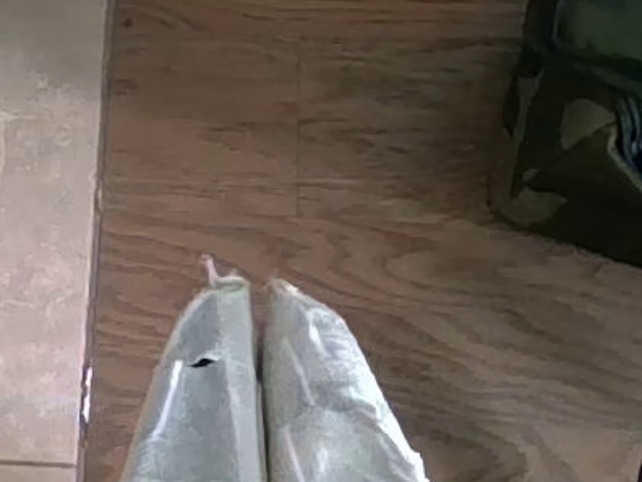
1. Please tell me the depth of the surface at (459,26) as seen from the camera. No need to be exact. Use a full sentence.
The distance between the lens and the surface at (459,26) is 768 mm.
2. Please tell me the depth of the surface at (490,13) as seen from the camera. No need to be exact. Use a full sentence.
Measured from the camera, the surface at (490,13) is 775 mm away.
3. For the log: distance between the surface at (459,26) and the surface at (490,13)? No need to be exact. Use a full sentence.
The direct distance between the surface at (459,26) and the surface at (490,13) works out to 24 mm.
